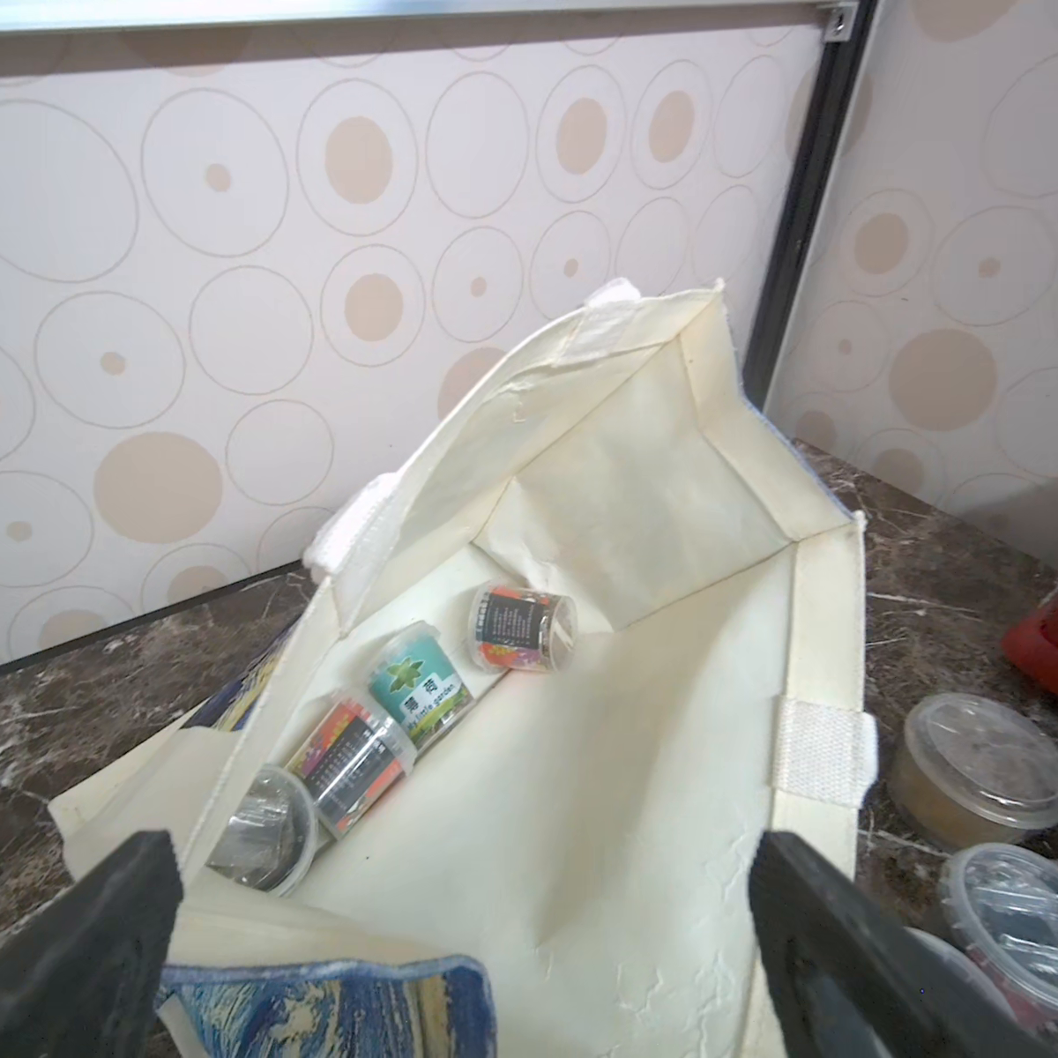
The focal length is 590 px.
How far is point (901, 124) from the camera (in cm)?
61.9
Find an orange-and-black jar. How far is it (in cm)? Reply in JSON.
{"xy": [353, 766], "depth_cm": 36.8}
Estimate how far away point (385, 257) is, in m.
0.537
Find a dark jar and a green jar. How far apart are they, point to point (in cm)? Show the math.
Dark jar: at (523, 629), depth ≈ 43.2 cm
Green jar: at (422, 685), depth ≈ 40.5 cm
Offset across the image ≈ 7.8 cm
Depth offset = 43.2 − 40.5 = 2.7 cm
Straight-line distance = √(offset across the image² + depth offset²) = √(7.8² + 2.7²) = 8.3 cm
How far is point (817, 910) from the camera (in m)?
0.078
